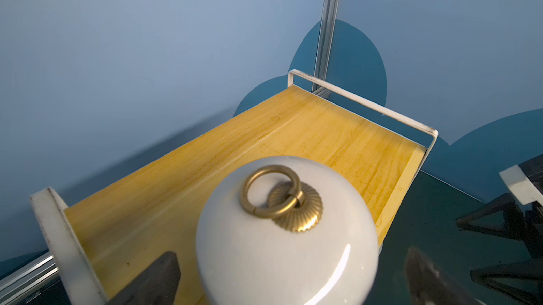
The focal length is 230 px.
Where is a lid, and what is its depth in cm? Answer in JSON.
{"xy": [269, 263], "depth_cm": 7.5}
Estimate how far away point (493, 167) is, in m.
0.640
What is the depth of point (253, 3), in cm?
51.2
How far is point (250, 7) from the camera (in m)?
0.509
